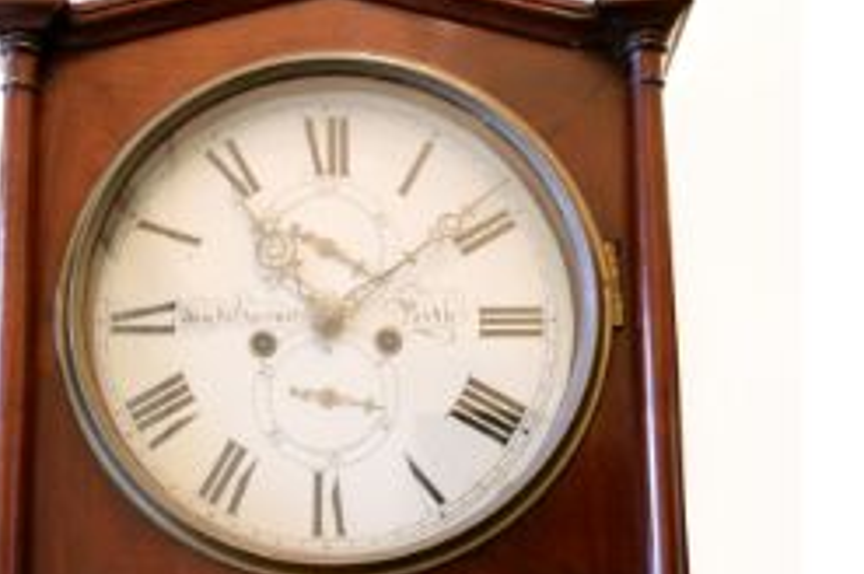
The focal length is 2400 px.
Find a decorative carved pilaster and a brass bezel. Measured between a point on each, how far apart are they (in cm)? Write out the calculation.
Decorative carved pilaster: at (12, 288), depth ~ 150.1 cm
Brass bezel: at (557, 215), depth ~ 153.9 cm
Difference across the image ~ 34.9 cm
Depth difference = 153.9 - 150.1 = 3.8 cm
Straight-line distance = sqrt(difference across the image**2 + depth difference**2) = sqrt(34.9**2 + 3.8**2) = 35.1 cm
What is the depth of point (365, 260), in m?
1.54
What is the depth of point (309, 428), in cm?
152.1
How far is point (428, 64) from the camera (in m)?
1.55
